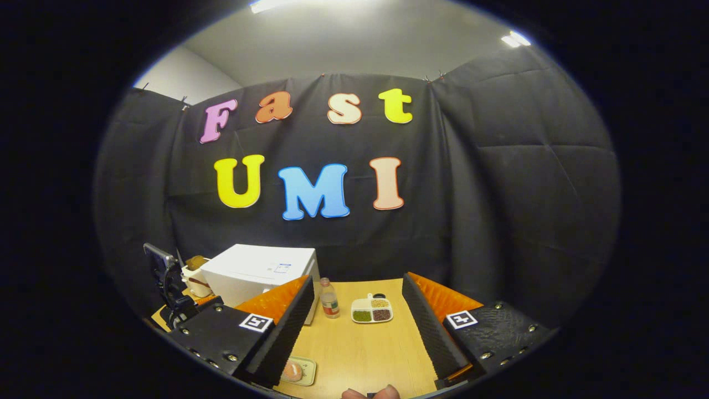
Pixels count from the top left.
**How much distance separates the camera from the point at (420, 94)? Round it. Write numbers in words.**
Ninety-five centimetres

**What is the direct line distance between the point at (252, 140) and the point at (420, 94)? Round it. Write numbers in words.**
One hundred fourteen centimetres

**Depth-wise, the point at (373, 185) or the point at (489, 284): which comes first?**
The point at (489, 284)

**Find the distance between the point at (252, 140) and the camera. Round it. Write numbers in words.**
Eighty-two centimetres

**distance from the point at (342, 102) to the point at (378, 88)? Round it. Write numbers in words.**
Twenty-eight centimetres

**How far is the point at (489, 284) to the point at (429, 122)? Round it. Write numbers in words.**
One hundred six centimetres

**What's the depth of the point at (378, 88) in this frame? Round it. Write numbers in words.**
Ninety-one centimetres

